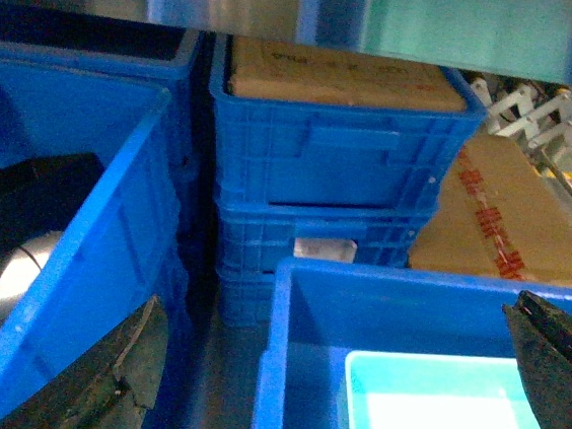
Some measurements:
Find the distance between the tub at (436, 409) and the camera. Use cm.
Roughly 52.5cm from the viewpoint.
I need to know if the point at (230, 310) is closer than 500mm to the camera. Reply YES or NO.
NO.
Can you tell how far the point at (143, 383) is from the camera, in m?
Somewhere near 0.088m.
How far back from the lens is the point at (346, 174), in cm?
Looks like 54.2cm.
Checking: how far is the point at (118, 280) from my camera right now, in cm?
Close to 38.6cm.
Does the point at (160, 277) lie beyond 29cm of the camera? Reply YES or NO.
YES.
